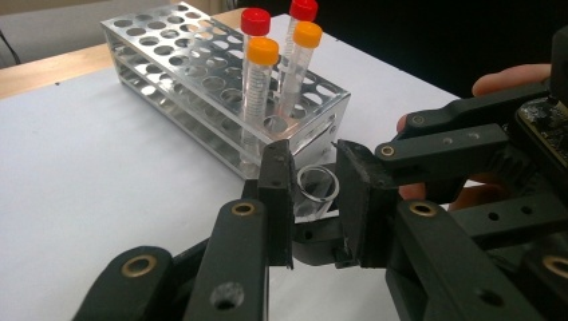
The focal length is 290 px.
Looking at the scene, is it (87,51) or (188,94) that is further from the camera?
(87,51)

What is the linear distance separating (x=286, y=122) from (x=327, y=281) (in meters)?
0.124

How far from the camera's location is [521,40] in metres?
0.787

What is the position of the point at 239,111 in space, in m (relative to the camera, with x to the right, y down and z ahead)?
(-0.035, -0.038, 0.225)

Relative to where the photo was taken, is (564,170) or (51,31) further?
(51,31)

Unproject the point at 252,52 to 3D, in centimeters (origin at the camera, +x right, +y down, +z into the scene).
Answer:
(-2.0, -6.9, 18.7)

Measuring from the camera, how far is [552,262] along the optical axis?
0.057 metres

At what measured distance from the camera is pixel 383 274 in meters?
0.225

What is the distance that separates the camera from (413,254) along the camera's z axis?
0.201 feet

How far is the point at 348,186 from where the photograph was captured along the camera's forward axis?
0.090 m

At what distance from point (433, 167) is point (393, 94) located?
321mm

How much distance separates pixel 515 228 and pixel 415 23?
1.063 m

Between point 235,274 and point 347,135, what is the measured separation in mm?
299

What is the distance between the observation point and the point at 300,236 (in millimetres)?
105

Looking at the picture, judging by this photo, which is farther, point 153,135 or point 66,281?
point 153,135

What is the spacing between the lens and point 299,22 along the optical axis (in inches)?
8.38

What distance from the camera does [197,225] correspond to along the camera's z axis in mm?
236

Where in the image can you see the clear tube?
(315, 185)
